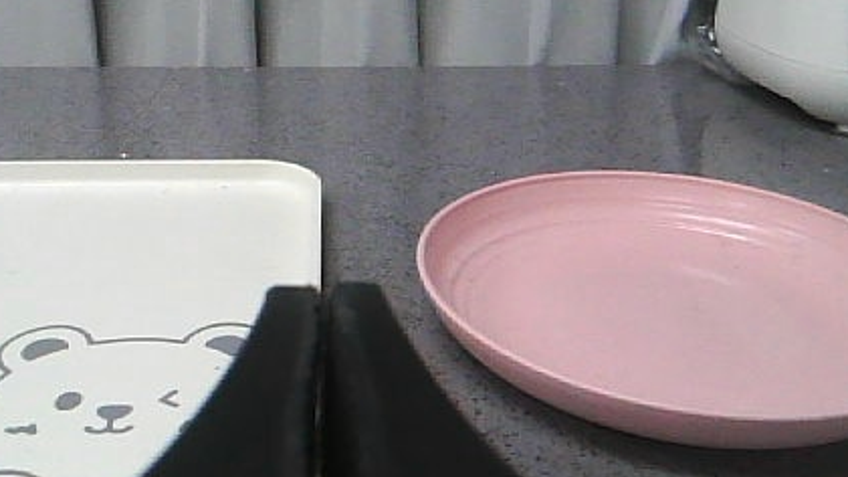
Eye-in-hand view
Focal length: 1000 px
Distance from the jaw tips to the pink plate along the approach axis? Use centimeters.
Approx. 24.0 cm.
Left or right of the gripper: the pink plate?
Right.
